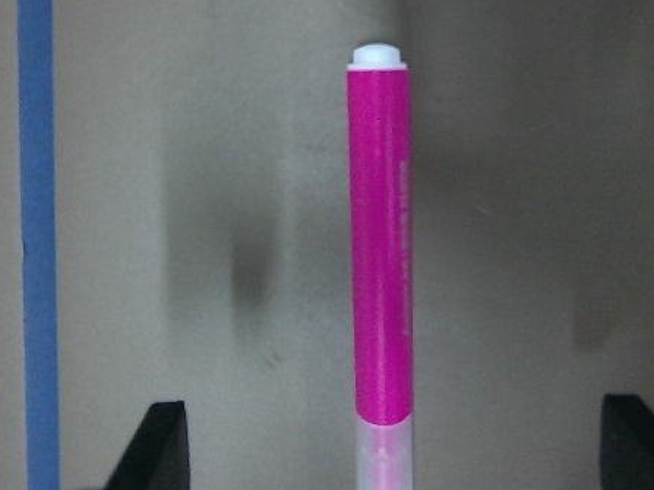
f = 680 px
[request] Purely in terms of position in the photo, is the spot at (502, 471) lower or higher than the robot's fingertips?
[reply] Lower
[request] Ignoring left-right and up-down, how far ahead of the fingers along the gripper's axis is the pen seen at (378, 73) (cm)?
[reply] About 1.7 centimetres
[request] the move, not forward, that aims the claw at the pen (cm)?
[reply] Left: 0.2 centimetres, then up: 8.0 centimetres
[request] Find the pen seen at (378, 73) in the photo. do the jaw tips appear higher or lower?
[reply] Lower
